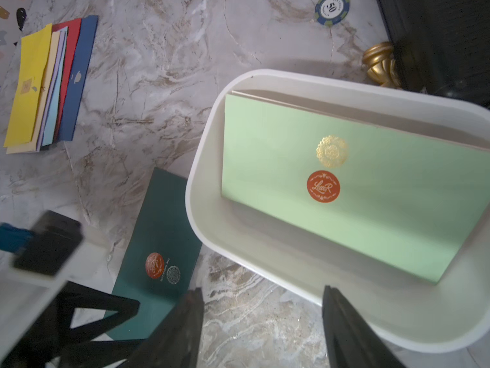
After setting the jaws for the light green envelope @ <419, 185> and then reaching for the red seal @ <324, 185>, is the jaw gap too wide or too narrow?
Too wide
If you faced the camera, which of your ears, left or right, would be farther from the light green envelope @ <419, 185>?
Right
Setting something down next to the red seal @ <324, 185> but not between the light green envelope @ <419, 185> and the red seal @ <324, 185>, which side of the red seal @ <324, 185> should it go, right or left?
Left
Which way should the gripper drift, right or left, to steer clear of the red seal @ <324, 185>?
Left
